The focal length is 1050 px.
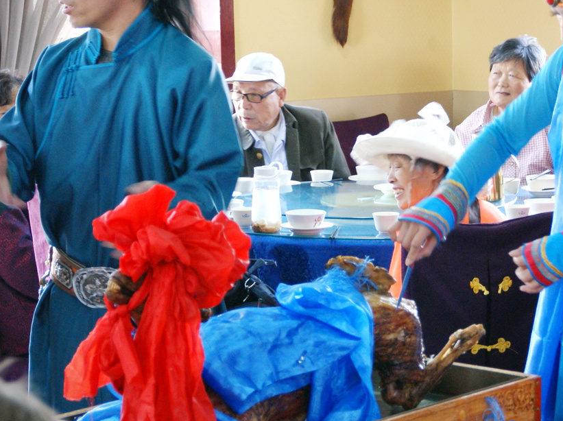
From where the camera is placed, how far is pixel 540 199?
3489mm

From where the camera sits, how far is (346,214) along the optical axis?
11.2 ft

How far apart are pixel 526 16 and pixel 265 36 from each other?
148cm

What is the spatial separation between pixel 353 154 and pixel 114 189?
3.84 feet

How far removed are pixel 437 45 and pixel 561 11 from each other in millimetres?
4415

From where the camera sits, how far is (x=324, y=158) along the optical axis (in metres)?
4.52

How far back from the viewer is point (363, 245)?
3029mm

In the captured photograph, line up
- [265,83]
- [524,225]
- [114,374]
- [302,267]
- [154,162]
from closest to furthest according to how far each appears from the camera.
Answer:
[114,374]
[154,162]
[524,225]
[302,267]
[265,83]

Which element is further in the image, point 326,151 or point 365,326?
point 326,151

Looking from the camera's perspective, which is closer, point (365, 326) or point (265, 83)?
point (365, 326)

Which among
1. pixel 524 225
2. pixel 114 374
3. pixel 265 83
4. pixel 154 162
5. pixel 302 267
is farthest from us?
pixel 265 83

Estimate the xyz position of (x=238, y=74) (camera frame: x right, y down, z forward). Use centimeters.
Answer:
(-17, -56, 426)

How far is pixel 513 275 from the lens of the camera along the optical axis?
106 inches

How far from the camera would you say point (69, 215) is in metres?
2.07

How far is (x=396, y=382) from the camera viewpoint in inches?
67.6

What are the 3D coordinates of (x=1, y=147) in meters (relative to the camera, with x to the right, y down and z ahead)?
(-0.53, -0.12, 1.99)

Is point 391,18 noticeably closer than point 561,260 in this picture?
No

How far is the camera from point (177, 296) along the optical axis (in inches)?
58.4

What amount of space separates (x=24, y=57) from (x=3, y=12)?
7.6 inches

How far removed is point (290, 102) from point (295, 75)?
0.15 meters

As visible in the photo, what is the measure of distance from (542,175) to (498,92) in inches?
30.5

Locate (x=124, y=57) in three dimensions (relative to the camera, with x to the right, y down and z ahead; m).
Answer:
(-0.31, -0.30, 2.06)

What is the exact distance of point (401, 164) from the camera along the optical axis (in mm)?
2812
